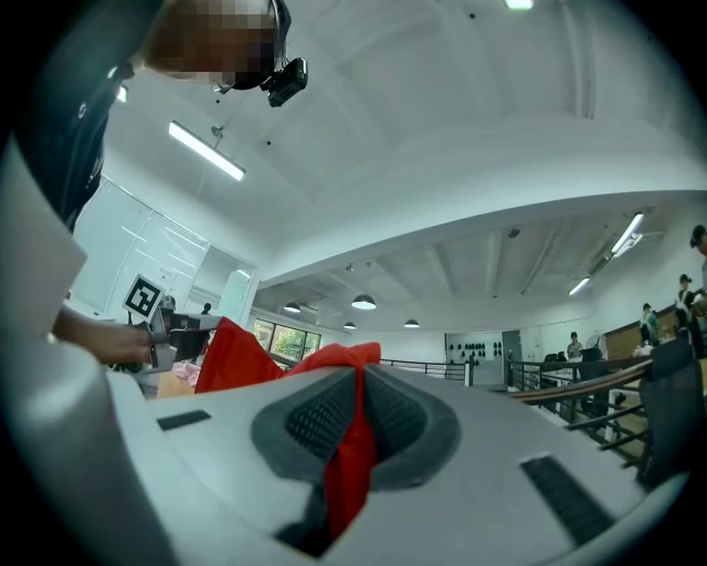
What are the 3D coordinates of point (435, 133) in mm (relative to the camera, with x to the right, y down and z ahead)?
(1056, -2014, 1694)

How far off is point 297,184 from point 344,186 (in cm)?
92.5

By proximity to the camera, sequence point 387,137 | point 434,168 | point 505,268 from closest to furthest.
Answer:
point 434,168
point 387,137
point 505,268

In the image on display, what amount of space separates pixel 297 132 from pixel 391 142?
1.41 meters

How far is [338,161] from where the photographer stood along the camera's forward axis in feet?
7.80

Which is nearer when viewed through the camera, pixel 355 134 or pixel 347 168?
pixel 355 134

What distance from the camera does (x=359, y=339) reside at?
7143mm

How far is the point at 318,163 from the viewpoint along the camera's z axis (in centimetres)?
240.8

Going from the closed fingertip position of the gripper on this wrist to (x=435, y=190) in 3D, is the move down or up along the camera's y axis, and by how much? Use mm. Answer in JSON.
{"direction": "up", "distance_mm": 953}

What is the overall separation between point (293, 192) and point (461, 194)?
2.92 metres

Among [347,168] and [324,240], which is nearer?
[324,240]

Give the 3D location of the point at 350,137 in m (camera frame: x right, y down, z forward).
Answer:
(-0.105, -2.109, 1.997)

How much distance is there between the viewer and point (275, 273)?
9.188ft

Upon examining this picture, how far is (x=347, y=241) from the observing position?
6.199 ft

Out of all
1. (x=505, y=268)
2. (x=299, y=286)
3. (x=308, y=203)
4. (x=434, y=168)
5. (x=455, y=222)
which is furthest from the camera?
(x=299, y=286)

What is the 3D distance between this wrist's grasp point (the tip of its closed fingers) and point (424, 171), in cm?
219.2

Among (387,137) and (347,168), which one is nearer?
(387,137)

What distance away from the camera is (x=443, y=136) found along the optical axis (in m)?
1.67

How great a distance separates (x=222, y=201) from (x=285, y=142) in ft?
6.20

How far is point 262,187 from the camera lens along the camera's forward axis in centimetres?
277.9

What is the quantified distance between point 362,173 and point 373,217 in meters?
1.22

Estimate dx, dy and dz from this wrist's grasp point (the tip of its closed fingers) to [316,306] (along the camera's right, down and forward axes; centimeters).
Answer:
(-155.9, 90.1, 606.3)

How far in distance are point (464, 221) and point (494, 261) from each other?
12.509 feet

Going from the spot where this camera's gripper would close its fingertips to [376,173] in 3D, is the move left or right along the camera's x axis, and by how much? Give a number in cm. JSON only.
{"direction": "right", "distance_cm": 28.2}

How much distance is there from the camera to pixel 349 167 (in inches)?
96.72

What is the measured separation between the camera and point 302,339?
6.27 m

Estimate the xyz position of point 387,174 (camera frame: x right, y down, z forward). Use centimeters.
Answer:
(40.6, -149.1, 206.3)
